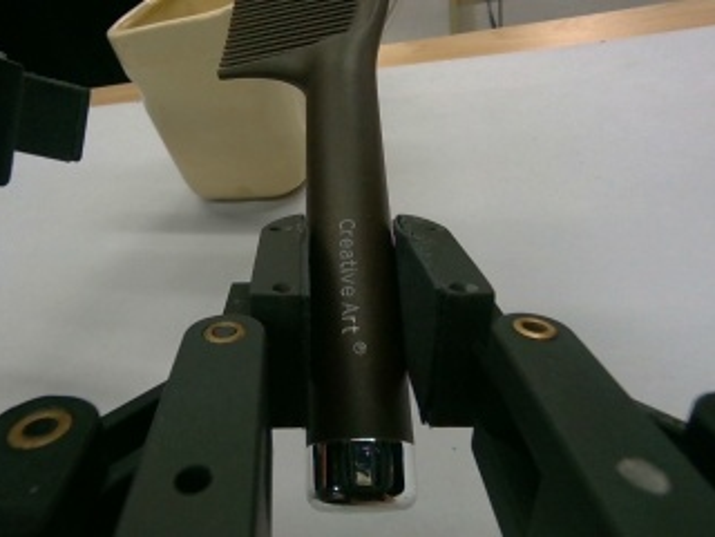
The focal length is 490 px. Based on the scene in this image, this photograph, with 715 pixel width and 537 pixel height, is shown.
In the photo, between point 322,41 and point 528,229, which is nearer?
point 322,41

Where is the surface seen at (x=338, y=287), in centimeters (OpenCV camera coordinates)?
(-0.3, 0.3, 8.5)

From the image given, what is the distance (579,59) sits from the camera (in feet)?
1.112

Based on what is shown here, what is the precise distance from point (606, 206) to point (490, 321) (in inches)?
7.48

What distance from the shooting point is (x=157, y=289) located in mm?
257

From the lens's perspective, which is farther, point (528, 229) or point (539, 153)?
point (539, 153)

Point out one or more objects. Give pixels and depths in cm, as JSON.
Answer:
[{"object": "shiny chrome cap", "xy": [358, 470], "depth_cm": 7.4}, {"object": "handle", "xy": [351, 278], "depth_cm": 8.5}, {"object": "cup", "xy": [213, 101], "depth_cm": 24.2}]

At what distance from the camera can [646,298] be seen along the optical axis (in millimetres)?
195

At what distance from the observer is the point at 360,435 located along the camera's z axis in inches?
3.01

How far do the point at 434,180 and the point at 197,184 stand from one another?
0.461 ft

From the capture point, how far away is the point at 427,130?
0.315m

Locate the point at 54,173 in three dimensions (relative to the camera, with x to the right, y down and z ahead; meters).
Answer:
(-0.259, -0.081, 0.394)

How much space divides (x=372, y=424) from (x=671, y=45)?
35.7 centimetres

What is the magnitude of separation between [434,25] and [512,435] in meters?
1.520

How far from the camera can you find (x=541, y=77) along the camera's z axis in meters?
0.333

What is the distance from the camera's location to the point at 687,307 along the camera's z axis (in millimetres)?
189

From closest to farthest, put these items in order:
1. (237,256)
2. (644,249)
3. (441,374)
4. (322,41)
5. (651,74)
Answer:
(441,374)
(322,41)
(644,249)
(237,256)
(651,74)

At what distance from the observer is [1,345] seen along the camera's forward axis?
248mm
